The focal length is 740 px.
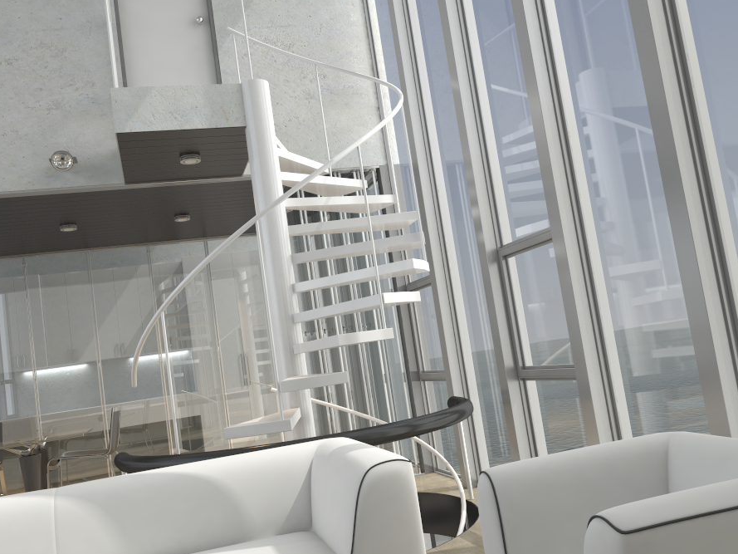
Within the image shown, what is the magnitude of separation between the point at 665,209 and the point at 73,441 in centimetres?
696

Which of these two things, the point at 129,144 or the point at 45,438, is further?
the point at 45,438

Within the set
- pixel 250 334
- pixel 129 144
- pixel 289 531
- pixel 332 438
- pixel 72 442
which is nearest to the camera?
pixel 289 531

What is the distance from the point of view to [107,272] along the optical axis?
841 cm

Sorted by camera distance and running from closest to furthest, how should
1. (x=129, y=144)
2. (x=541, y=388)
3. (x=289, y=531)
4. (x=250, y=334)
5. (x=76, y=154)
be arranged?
(x=289, y=531) → (x=541, y=388) → (x=129, y=144) → (x=76, y=154) → (x=250, y=334)

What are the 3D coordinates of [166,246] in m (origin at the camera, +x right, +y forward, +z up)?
(-2.37, 8.61, 0.36)

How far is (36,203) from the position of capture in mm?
6119

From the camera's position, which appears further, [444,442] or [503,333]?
[444,442]

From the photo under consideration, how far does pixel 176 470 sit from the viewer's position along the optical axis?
3.16m

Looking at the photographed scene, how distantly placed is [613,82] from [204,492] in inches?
102

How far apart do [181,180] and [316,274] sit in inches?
56.6

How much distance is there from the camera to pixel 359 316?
6.33 meters

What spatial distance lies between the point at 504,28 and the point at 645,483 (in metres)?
3.06

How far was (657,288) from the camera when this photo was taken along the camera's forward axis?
130 inches

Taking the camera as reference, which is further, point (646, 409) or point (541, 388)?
point (541, 388)

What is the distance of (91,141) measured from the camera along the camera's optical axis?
19.3 ft

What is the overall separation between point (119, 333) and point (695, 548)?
305 inches

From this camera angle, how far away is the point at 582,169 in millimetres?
3764

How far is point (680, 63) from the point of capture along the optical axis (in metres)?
2.99

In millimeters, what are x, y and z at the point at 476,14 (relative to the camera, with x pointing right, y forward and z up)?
(687, 4680, 1669)

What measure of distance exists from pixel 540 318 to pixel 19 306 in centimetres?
613

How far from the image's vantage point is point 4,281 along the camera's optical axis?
26.5ft

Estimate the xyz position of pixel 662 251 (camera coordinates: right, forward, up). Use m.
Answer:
(1.30, 3.25, 0.11)
